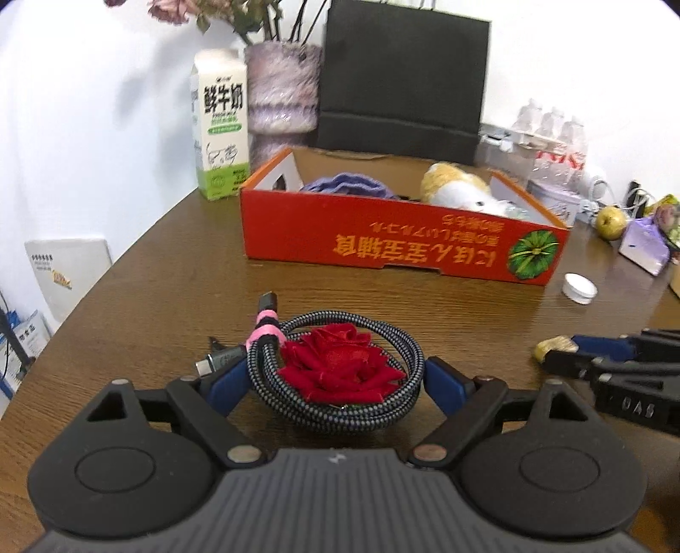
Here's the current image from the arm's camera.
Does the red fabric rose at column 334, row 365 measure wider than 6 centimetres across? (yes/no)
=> no
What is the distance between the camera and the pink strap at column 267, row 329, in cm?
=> 15 centimetres
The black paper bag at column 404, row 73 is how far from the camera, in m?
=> 0.39 metres
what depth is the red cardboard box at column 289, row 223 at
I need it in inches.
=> 11 inches
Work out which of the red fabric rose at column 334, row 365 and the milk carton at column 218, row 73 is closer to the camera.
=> the red fabric rose
